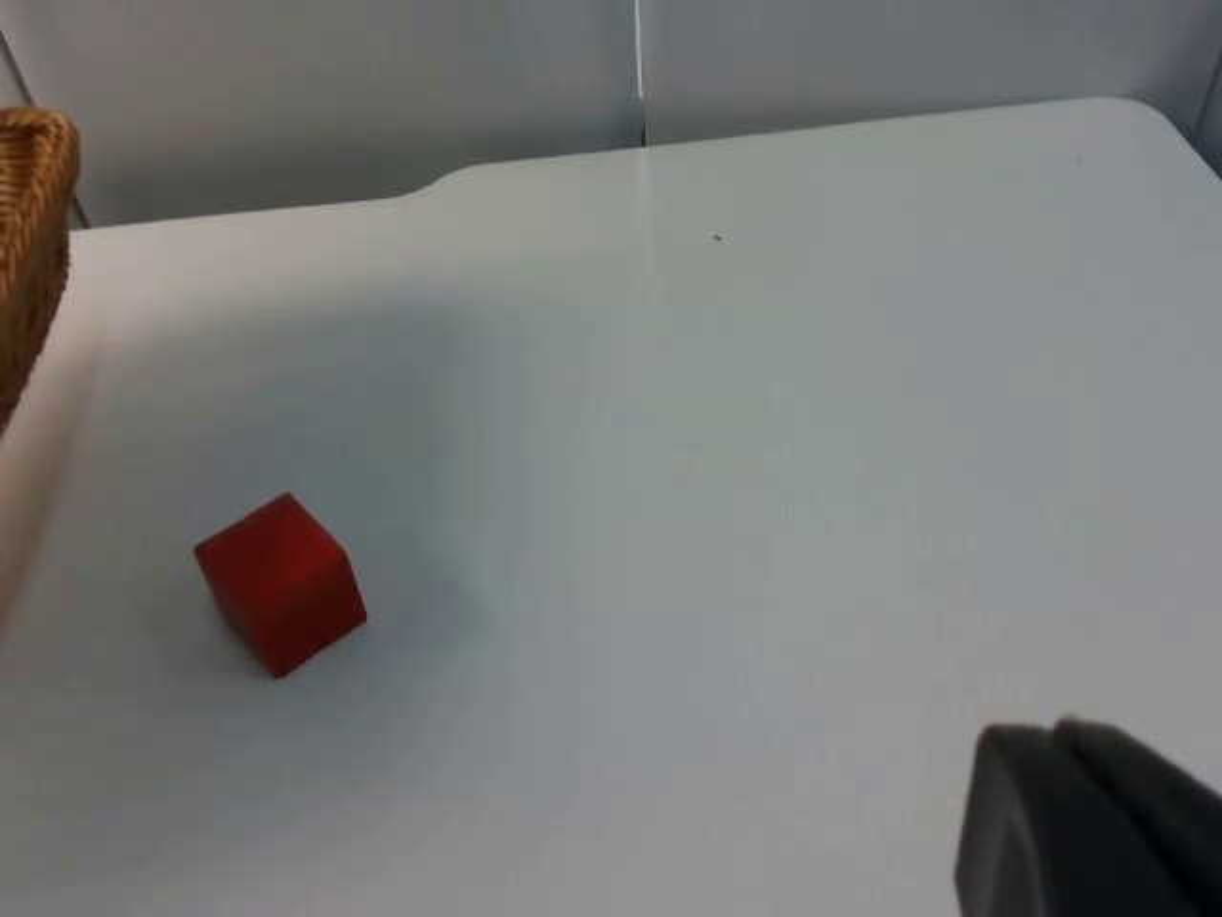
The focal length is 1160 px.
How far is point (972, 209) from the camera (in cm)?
74.0
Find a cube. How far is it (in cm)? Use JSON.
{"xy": [281, 581], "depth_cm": 49.8}
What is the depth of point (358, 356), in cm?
67.7
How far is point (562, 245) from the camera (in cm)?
74.1
